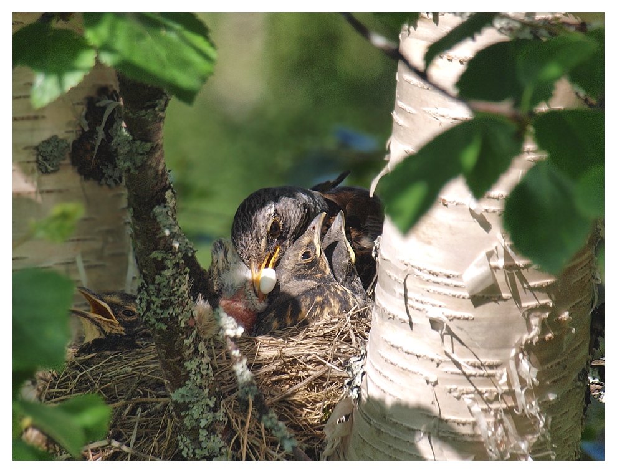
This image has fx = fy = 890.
Query: Before the grasp: does the birch tree trunk located at <467, 310> fit within a 8 cm grip aperture? Write 1 for yes and 0 for no.
Result: 0
Query: What's the depth of the tree branch located at <166, 270> in this frame? Report lengths in cm.
Result: Estimated at 41.9 cm.
